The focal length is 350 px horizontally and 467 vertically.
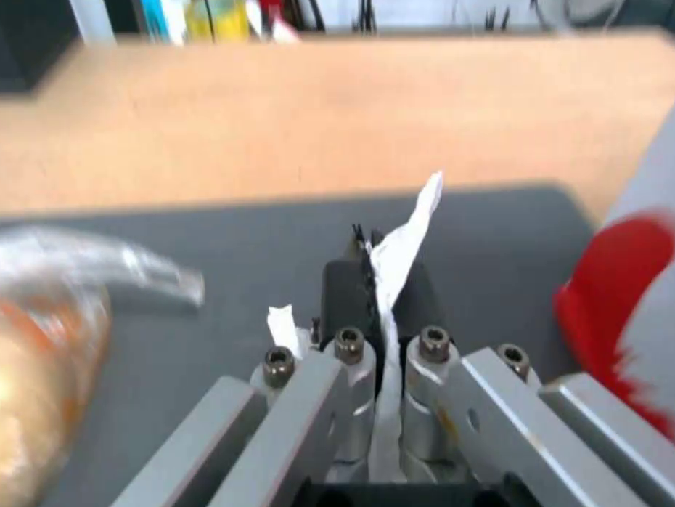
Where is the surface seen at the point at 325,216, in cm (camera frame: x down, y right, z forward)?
(-2.1, -0.9, 27.0)

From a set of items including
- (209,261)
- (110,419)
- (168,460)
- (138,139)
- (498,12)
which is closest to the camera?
(168,460)

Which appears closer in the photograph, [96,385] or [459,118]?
[96,385]

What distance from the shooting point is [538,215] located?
0.920ft

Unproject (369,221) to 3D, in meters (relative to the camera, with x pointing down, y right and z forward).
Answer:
(-0.018, 0.025, 0.269)

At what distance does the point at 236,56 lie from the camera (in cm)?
44.0

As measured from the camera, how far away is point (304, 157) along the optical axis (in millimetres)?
316

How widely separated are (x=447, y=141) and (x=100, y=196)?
0.304 metres

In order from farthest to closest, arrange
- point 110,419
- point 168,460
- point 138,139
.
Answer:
point 138,139 → point 110,419 → point 168,460

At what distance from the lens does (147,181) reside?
28.7 centimetres

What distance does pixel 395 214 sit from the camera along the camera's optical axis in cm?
27.5

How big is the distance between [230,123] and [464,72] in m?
0.291

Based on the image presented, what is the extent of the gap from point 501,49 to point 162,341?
0.508 meters

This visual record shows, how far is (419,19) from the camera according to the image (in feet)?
8.392

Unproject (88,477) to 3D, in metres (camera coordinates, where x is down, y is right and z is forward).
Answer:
(0.078, -0.115, 0.162)

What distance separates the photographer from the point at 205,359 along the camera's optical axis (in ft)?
0.649

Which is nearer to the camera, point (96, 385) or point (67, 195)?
point (96, 385)

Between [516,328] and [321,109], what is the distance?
0.811ft

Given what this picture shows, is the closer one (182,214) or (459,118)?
(182,214)

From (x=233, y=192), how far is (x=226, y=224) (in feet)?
0.103

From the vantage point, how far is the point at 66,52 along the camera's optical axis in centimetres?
40.5

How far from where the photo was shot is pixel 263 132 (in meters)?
0.337

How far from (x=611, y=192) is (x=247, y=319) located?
1.051ft
